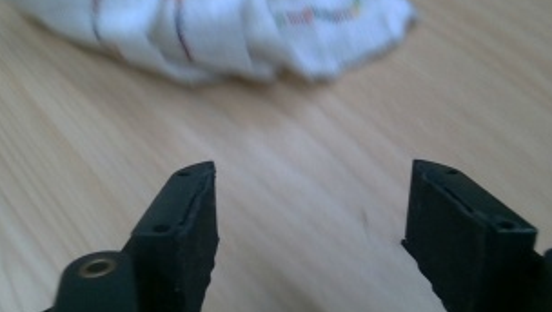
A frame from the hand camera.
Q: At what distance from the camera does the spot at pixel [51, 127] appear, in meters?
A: 0.165 m
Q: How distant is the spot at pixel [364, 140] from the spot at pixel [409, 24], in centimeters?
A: 8.4 cm
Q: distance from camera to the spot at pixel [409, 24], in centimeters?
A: 21.6 cm
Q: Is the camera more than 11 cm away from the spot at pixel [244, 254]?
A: Yep
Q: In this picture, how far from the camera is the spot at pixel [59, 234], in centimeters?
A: 14.3 cm
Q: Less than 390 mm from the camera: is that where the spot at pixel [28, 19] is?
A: Yep
